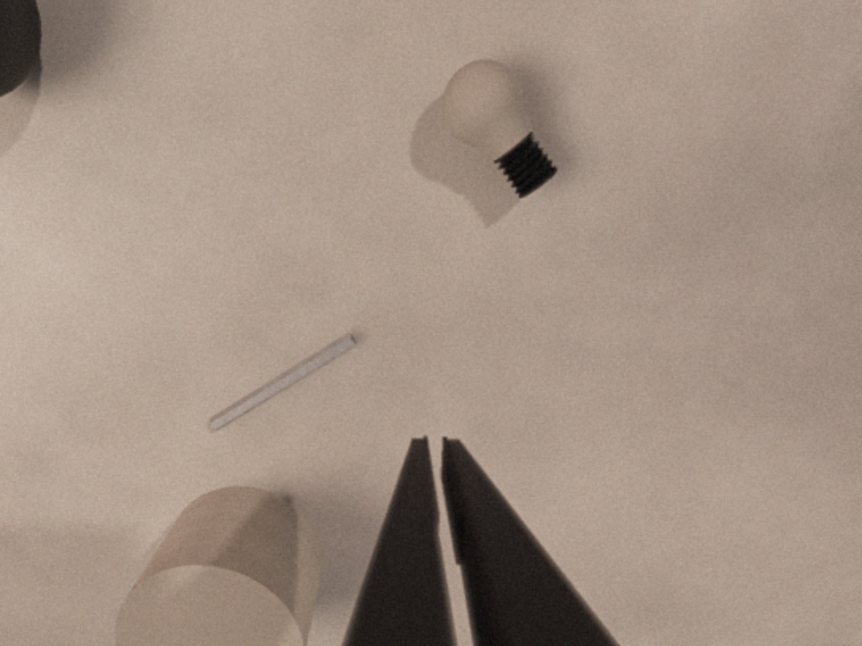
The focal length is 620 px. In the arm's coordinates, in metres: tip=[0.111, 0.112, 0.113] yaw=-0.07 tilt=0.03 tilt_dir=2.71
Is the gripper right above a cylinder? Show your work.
Cylinder: at (224, 607)
Going straight down, the gripper lands at: (422, 353)
Error right in the picture ~ -0.052 m
Error up in the picture ~ -0.060 m
Picture right, in the arm's axes = (cos(yaw), sin(yaw)) = (cos(-0.07), sin(-0.07)) = (0.998, -0.070)
Picture up, in the arm's axes = (-sin(yaw), cos(yaw)) = (0.070, 0.998)
Move = error right * picture right + error up * picture up = -0.052 * (0.998, -0.070) + (-0.060) * (0.070, 0.998) = (-0.056, -0.056) m
Target = tip + move = (0.111, 0.112) + (-0.056, -0.056) = (0.055, 0.056) m
Distance to move = sqrt((-0.056)**2 + (-0.056)**2) = 0.079 m
Lined up (within 0.02 m)? 0.079 >= 0.02, so no
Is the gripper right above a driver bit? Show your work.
Driver bit: at (283, 381)
Going straight down, the gripper lands at: (422, 353)
Error right in the picture ~ -0.041 m
Error up in the picture ~ -0.009 m
Picture right, in the arm's axes = (cos(yaw), sin(yaw)) = (cos(-0.07), sin(-0.07)) = (0.998, -0.070)
Picture up, in the arm's axes = (-sin(yaw), cos(yaw)) = (0.070, 0.998)
Move = error right * picture right + error up * picture up = -0.041 * (0.998, -0.070) + (-0.009) * (0.070, 0.998) = (-0.042, -0.006) m
Target = tip + move = (0.111, 0.112) + (-0.042, -0.006) = (0.069, 0.106) m
Distance to move = sqrt((-0.042)**2 + (-0.006)**2) = 0.042 m
Lined up (within 0.02 m)? 0.042 >= 0.02, so no
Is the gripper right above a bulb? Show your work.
Bulb: at (496, 123)
Going straight down, the gripper lands at: (422, 353)
Error right in the picture ~ 0.015 m
Error up in the picture ~ 0.062 m
Picture right, in the arm's axes = (cos(yaw), sin(yaw)) = (cos(-0.07), sin(-0.07)) = (0.998, -0.070)
Picture up, in the arm's axes = (-sin(yaw), cos(yaw)) = (0.070, 0.998)
Move = error right * picture right + error up * picture up = 0.015 * (0.998, -0.070) + 0.062 * (0.070, 0.998) = (0.019, 0.061) m
Target = tip + move = (0.111, 0.112) + (0.019, 0.061) = (0.130, 0.173) m
Distance to move = sqrt(0.019**2 + 0.061**2) = 0.064 m
Lined up (within 0.02 m)? 0.064 >= 0.02, so no
